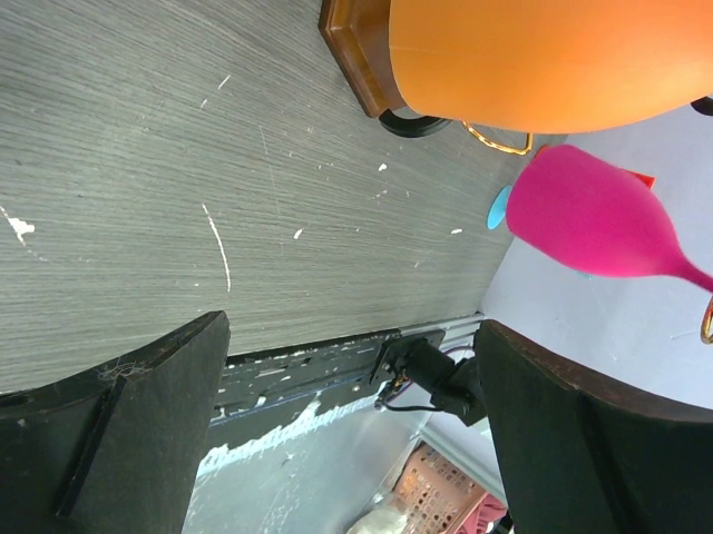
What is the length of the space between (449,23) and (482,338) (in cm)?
10.1

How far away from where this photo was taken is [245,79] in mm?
257

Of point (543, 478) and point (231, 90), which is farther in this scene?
point (231, 90)

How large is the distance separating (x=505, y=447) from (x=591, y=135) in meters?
0.860

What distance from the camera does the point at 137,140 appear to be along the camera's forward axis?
0.227 metres

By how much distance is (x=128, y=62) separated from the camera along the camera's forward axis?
207 millimetres

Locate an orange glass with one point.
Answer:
(535, 56)

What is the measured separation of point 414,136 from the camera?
28.0cm

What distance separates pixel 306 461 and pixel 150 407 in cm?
54.0

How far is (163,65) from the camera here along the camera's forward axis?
0.719 ft

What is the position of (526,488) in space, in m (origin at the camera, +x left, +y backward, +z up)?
(-0.041, -0.104, -0.053)

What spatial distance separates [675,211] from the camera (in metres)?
0.745

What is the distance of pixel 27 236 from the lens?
0.688 ft

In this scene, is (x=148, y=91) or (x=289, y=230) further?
(x=289, y=230)

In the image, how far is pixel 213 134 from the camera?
0.848ft

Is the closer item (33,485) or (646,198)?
(33,485)

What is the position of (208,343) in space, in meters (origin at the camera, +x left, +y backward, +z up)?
(0.044, -0.129, -0.022)

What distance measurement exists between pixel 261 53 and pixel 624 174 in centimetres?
25.1
